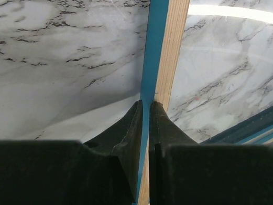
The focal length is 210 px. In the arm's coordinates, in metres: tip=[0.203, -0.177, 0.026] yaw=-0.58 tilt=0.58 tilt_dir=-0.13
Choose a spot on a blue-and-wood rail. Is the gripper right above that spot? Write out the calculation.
Blue-and-wood rail: at (178, 15)
Where the gripper would land: (137, 94)
Gap right in the image ≈ 0.020 m
Gap up in the image ≈ 0.064 m
Image right, in the arm's axes = (cos(yaw), sin(yaw)) = (cos(-0.58), sin(-0.58)) = (0.836, -0.548)
Image up, in the arm's axes = (-sin(yaw), cos(yaw)) = (0.548, 0.836)
Move = gap right × image right + gap up × image up = 0.020 × (0.836, -0.548) + 0.064 × (0.548, 0.836) = (0.052, 0.043) m
New position = tip + move = (0.203, -0.177) + (0.052, 0.043) = (0.255, -0.134) m
Distance to move = √(0.052² + 0.043²) = 0.067 m
Lined up (within 0.02 m)? 0.067 ≥ 0.02, so no
